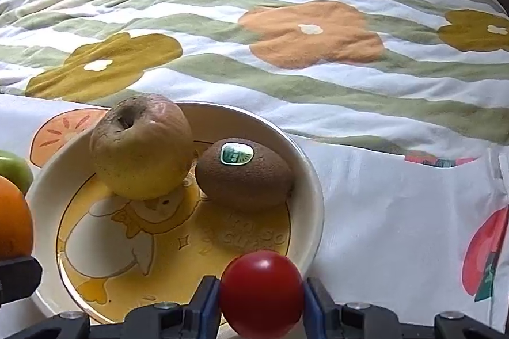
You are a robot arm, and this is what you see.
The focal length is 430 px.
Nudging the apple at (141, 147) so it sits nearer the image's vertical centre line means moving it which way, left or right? right
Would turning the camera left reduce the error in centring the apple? yes
